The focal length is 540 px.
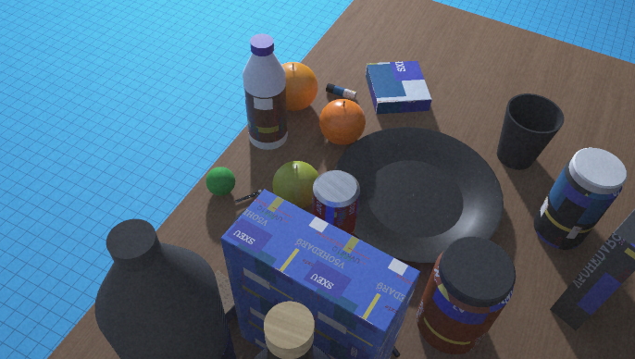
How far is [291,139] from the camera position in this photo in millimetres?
826

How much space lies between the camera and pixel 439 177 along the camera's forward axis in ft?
2.560

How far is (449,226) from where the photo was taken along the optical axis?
72.6cm

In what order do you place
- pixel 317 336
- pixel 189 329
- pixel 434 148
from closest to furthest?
pixel 189 329, pixel 317 336, pixel 434 148

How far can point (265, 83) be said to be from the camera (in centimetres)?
71.5

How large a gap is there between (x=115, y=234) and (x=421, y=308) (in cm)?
38.0

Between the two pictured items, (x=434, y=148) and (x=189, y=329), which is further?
(x=434, y=148)

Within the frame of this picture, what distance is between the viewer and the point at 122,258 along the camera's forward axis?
0.333 meters

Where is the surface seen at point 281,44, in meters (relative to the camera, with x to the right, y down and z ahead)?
(-0.148, -0.566, 2.277)

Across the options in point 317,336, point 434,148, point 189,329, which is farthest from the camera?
point 434,148

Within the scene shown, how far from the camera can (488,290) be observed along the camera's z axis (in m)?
0.519

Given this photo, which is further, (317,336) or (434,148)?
(434,148)

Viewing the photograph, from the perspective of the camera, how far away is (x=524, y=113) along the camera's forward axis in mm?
791

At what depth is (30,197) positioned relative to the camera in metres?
1.745

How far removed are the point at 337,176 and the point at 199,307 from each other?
0.265 m

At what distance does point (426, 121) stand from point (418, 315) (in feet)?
1.147

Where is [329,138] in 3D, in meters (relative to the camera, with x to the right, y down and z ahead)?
(0.017, -0.061, 0.796)

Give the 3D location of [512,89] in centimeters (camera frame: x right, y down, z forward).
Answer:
(33.6, -15.6, 91.5)

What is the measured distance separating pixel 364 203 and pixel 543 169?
288mm

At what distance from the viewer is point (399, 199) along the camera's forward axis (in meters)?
0.753

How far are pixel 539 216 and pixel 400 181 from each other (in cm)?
19.5

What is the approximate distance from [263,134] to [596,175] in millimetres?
444
